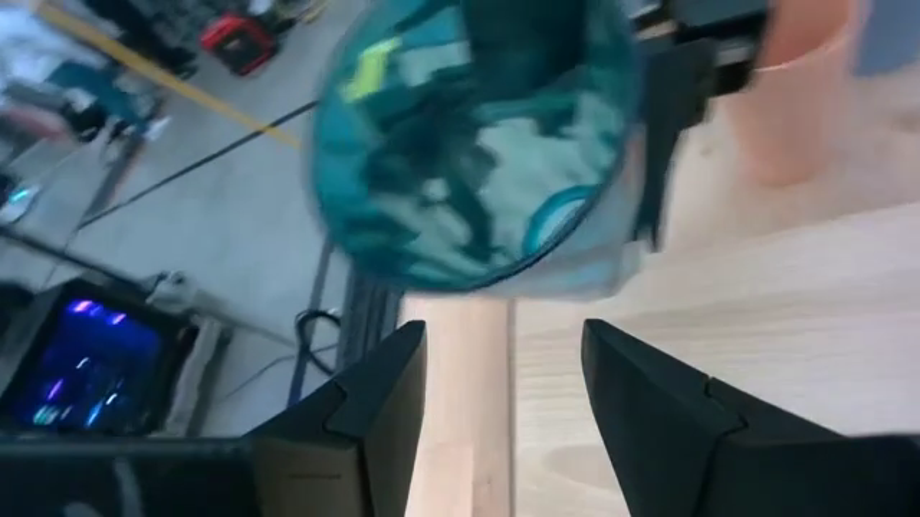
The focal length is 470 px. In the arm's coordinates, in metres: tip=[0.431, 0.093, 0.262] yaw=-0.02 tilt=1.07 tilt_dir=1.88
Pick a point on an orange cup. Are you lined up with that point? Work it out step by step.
Orange cup: pixel (787, 114)
Where the gripper would land if lowered vertically: (678, 493)
Gap right in the picture: about 0.130 m
Gap up in the picture: about 0.210 m
Picture right, in the arm's axes = (cos(yaw), sin(yaw)) = (cos(-0.02), sin(-0.02)) = (1.000, -0.020)
Picture up, in the arm's axes = (-sin(yaw), cos(yaw)) = (0.020, 1.000)
Move = gap right * picture right + gap up * picture up = 0.130 * (1.000, -0.020) + 0.210 * (0.020, 1.000) = (0.134, 0.207) m
Target = tip + move = (0.431, 0.093) + (0.134, 0.207) = (0.565, 0.300) m
Length of the move = sqrt(0.134^2 + 0.207^2) = 0.247 m
Lined up (within 0.02 m)? 0.247 >= 0.02, so no
